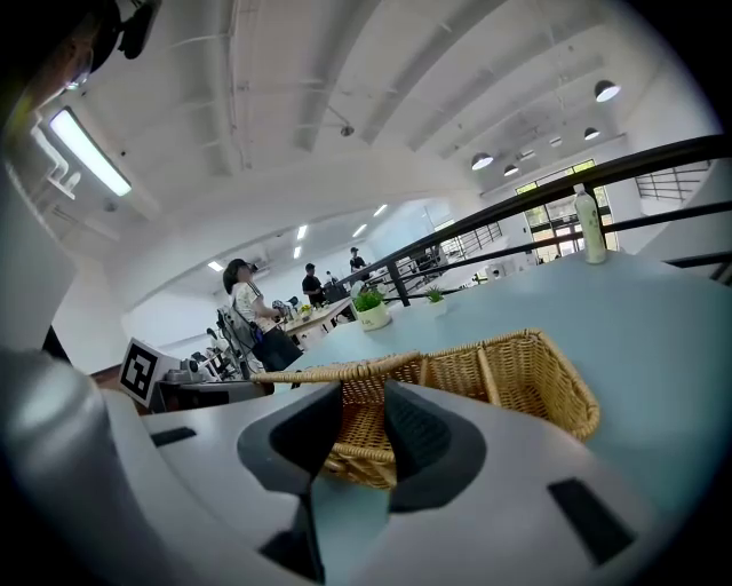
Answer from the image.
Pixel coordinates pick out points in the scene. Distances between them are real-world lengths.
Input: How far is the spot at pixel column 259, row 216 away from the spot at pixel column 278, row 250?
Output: They're about 3.12 m apart.
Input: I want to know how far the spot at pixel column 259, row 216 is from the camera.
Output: The camera is 2.35 m from the spot at pixel column 259, row 216.
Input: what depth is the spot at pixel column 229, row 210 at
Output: Roughly 2.14 m from the viewpoint.
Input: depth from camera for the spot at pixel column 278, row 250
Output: 5.23 m from the camera.
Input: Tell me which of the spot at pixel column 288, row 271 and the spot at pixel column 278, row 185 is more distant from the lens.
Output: The spot at pixel column 288, row 271 is more distant.
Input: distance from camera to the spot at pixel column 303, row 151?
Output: 2.55 m or so.
